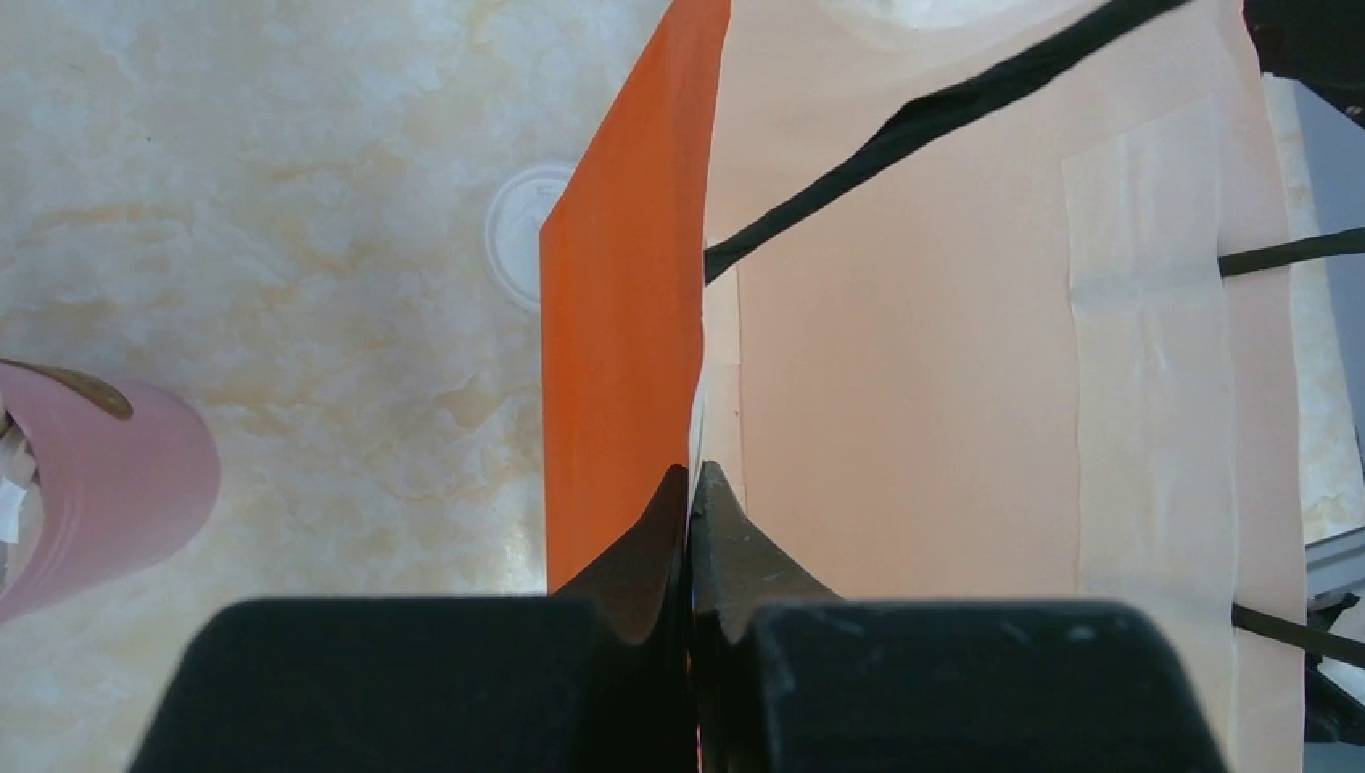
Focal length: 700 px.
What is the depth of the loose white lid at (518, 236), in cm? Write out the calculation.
Real size ≈ 8.0 cm
Opposite edges: (505, 291), (536, 165)
Apparent size = sqrt((536 - 505)^2 + (291 - 165)^2) = 130 px
Depth = focal length * real size / apparent size = 700 * 8.0 / 130 = 43.1 cm
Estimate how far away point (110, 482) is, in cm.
27.6
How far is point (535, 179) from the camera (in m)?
0.423
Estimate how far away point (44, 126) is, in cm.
37.2
